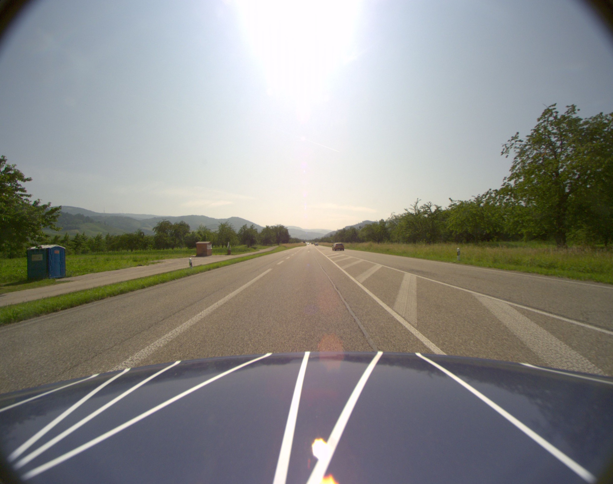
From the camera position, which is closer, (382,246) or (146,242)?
(382,246)

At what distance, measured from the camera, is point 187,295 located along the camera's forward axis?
7.48 meters

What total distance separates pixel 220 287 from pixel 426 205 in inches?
1371

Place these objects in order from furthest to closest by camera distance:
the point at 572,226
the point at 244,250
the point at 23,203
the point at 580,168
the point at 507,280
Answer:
the point at 244,250 > the point at 572,226 > the point at 580,168 > the point at 23,203 > the point at 507,280

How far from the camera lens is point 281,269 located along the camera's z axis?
540 inches

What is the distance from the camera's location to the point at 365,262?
1606cm

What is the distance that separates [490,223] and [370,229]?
35.5 m

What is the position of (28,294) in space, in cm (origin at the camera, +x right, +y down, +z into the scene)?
(-1347, 242, 1040)

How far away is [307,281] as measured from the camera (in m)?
9.24

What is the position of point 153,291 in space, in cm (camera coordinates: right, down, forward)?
(-603, 182, 842)

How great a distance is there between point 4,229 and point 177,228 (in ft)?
228

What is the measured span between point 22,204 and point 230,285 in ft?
46.6

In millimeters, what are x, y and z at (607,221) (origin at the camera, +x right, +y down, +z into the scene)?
(21258, -1637, 15252)

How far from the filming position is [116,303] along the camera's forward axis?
668 cm

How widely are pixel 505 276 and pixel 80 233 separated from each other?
328 feet

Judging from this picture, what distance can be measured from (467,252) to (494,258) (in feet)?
9.94

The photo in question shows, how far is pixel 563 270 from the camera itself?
9.47 m

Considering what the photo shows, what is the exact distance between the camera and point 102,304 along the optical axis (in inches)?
260

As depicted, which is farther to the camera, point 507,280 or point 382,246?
point 382,246

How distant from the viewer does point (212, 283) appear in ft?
31.3

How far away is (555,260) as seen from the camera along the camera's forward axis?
10266 millimetres

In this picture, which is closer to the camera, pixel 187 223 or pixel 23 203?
pixel 23 203

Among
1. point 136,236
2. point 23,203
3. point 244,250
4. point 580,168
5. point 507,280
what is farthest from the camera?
point 136,236
